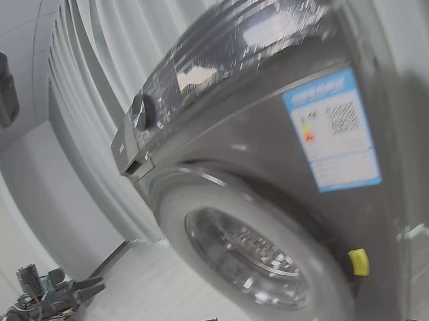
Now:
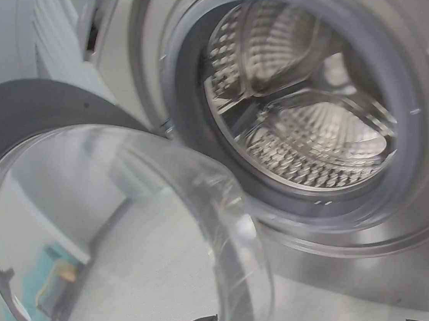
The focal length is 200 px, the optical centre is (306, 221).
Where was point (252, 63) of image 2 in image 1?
hidden
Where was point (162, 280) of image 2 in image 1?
out of view
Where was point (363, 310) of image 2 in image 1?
out of view
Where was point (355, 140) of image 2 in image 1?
hidden
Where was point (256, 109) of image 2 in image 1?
hidden
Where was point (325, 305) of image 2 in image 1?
out of view
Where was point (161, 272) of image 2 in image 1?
[164, 318]
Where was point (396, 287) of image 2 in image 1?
out of view
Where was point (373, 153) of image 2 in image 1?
hidden
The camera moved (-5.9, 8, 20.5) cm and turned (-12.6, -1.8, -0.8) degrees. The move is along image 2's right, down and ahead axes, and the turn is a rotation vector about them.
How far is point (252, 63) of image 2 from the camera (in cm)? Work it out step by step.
In image 1: hidden, so can't triangulate
Estimated depth ≈ 41.5 cm
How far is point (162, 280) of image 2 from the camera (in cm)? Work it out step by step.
In image 1: out of view, so can't triangulate
Estimated depth ≈ 92.8 cm
